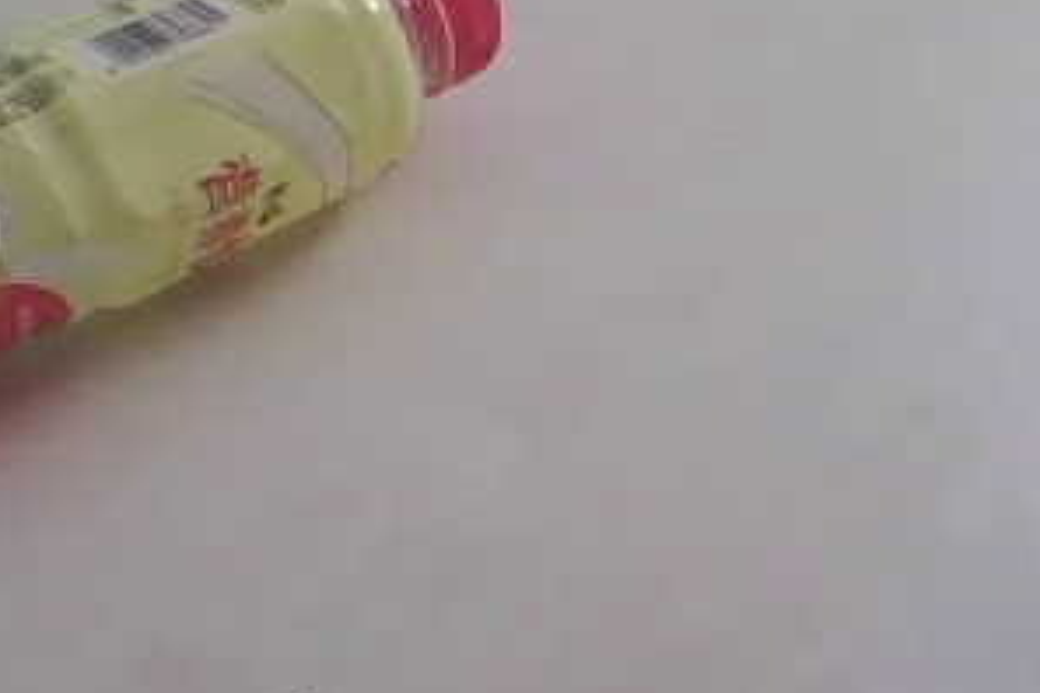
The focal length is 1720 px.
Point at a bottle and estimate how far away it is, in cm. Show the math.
Location: (78, 162)
Edges: (44, 33), (156, 294)
Span in pixels = sqrt((156 - 44)^2 + (294 - 33)^2) = 284 px
True span: about 6.0 cm
Distance = focal length * true span / span in pixels = 1720 * 6.0 / 284 = 36.3 cm
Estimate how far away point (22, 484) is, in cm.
38.8
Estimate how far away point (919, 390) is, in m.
0.428
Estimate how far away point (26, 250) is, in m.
0.368
